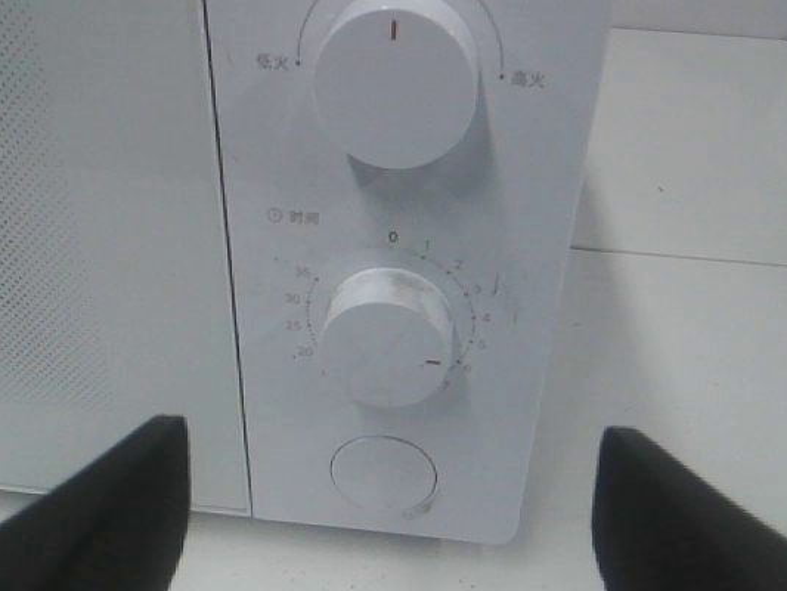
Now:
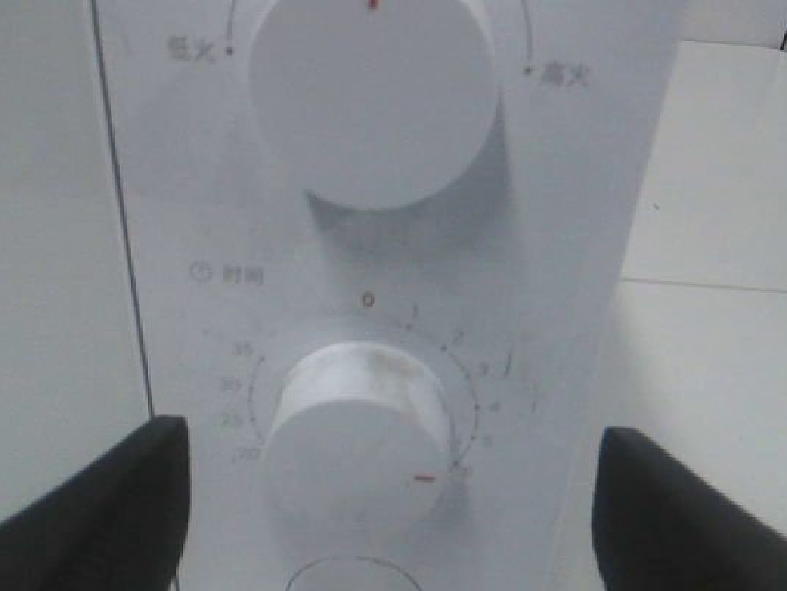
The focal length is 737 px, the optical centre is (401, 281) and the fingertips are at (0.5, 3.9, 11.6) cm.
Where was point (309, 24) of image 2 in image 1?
[353, 49]
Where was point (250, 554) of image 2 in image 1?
[304, 432]
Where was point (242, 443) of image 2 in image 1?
[301, 344]
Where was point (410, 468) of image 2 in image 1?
[423, 355]
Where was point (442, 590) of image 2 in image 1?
[449, 464]
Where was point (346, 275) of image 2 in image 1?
[377, 219]
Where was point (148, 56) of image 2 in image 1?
[243, 66]
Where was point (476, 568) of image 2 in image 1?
[474, 446]
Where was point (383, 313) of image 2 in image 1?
[404, 247]
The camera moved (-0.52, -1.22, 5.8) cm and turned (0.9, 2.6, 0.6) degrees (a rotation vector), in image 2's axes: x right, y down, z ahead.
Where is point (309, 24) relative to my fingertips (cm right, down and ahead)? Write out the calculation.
In image 1: (353, 49)
Lens distortion: small
Without the rotation = (353, 49) rotated by (-0.9, -2.6, -0.6) degrees = (317, 61)
Shift in y = 61 − 24 = 37 px
Pixels from centre = 61 − 281 = -220 px
Depth = (focal length × move down − pixels from centre × move ahead) / shift = (737 × (-1.22) − (-220) × 5.8) / 37 = (-899.14 − (-1276)) / 37 = 376.86 / 37 = 10.2 cm
Right of the camera = (x − centre x) × depth / focal length = (309 − 401) × 10.2 / 737 = -1.3 cm
Down from the camera = (y − centre y) × depth / focal length = (24 − 281) × 10.2 / 737 = -3.6 cm
Offset = (right, down, depth) − fingertips = (-1.3, -3.6, 10.2) − (0.5, 3.9, 11.6) = (-1.8, -7.5, -1.4) cm
Between the fingers? no
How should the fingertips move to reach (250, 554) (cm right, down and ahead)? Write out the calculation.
In image 1: (304, 432)
Lens distortion: small
Without the rotation = (304, 432) rotated by (-0.9, -2.6, -0.6) degrees = (271, 446)
Shift in y = 446 − 554 = -108 px
Pixels from centre = 446 − 281 = 165 px
Depth = (focal length × move down − pixels from centre × move ahead) / shift = (737 × (-1.22) − 165 × 5.8) / (-108) = (-899.14 − 957) / (-108) = -1856.14 / (-108) = 17.2 cm
Right of the camera = (x − centre x) × depth / focal length = (250 − 401) × 17.2 / 737 = -3.5 cm
Down from the camera = (y − centre y) × depth / focal length = (554 − 281) × 17.2 / 737 = 6.4 cm
Offset = (right, down, depth) − fingertips = (-3.5, 6.4, 17.2) − (0.5, 3.9, 11.6) = (-4.0, 2.5, 5.6) cm
Between the fingers? no
